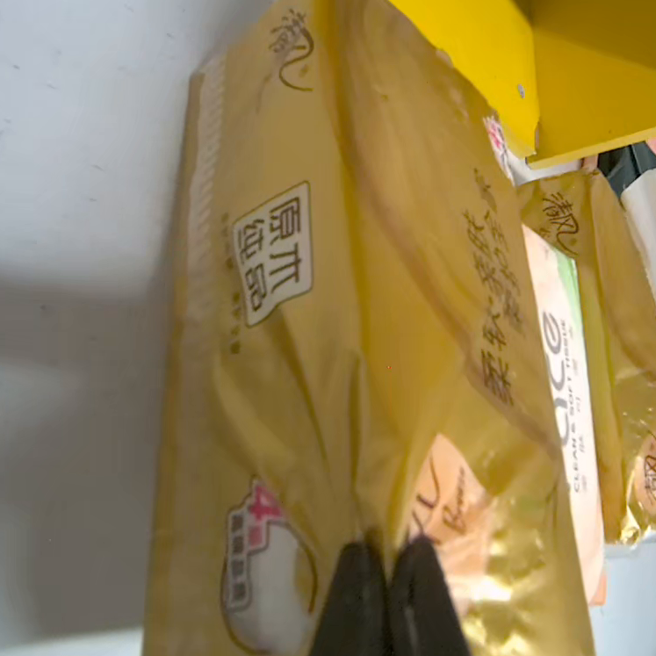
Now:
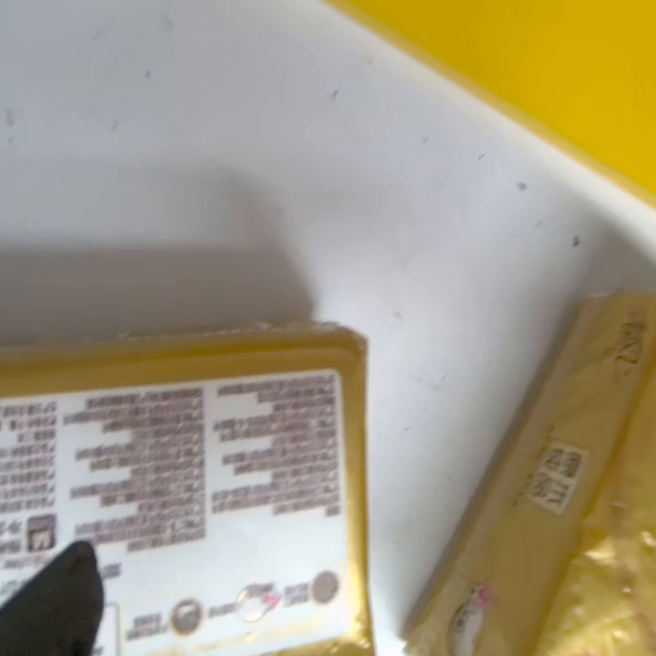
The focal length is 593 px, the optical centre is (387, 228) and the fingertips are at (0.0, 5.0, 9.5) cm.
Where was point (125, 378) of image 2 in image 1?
out of view
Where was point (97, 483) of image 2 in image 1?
out of view
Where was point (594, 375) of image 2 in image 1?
[259, 114]
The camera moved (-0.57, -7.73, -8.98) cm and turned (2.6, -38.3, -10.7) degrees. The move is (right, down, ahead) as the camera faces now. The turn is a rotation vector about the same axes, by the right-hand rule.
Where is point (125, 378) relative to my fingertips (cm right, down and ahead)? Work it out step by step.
Match in image 1: out of view, so can't triangulate
Depth ≈ 14.8 cm
Right of the camera ≈ -6.6 cm
Down from the camera ≈ 3.5 cm
Offset = (right, down, depth) - fingertips = (-6.6, 3.5, 14.8) - (0.0, 5.0, 9.5) = (-6.6, -1.5, 5.3) cm
Between the fingers? no
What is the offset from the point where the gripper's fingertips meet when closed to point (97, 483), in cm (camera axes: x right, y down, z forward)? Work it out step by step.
Match in image 1: out of view, so can't triangulate
Depth ≈ 14.2 cm
Right of the camera ≈ -7.0 cm
Down from the camera ≈ 5.7 cm
Offset = (right, down, depth) - fingertips = (-7.0, 5.7, 14.2) - (0.0, 5.0, 9.5) = (-7.0, 0.7, 4.7) cm
Between the fingers? no
